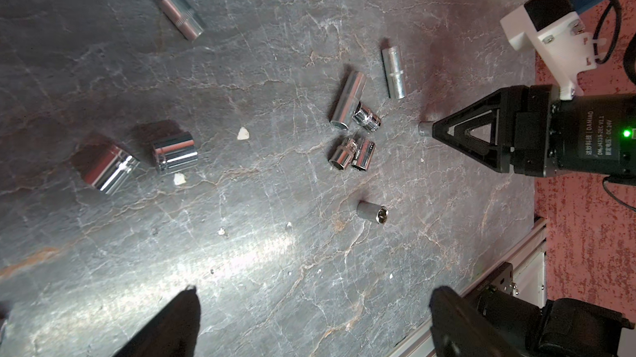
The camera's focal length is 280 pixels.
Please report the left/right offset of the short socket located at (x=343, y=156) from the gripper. 2.5 centimetres to the right
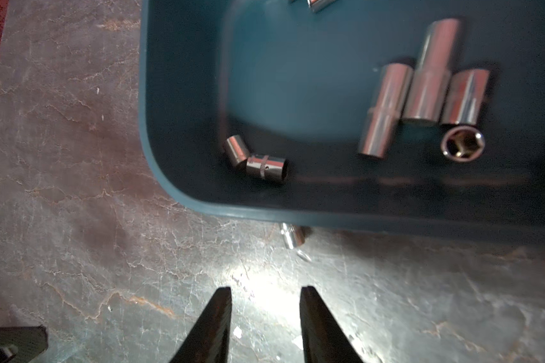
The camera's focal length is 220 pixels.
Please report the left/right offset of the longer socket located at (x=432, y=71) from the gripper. 8.6 centimetres to the right
